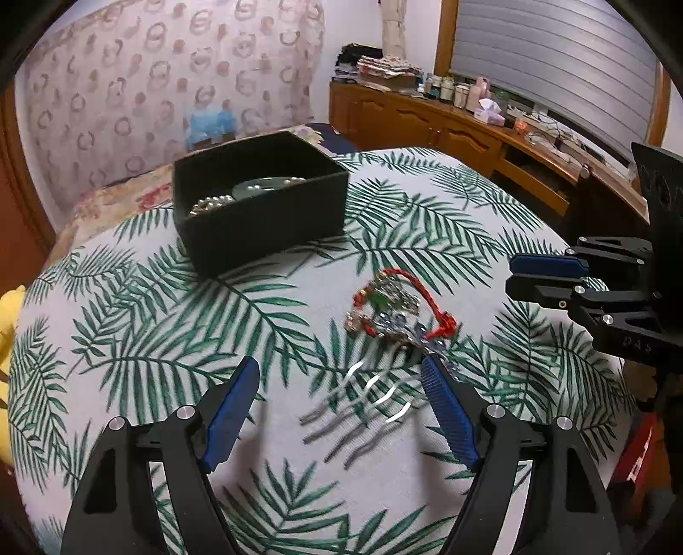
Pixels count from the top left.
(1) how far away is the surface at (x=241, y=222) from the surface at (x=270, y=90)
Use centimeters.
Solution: 200.5 cm
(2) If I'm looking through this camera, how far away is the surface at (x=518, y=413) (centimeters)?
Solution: 12.9 cm
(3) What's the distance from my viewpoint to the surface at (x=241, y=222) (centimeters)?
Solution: 16.2 cm
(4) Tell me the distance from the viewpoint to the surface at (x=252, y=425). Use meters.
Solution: 0.121 m
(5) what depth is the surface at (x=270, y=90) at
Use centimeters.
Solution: 148.2 cm
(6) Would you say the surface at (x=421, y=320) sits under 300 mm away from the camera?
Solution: yes
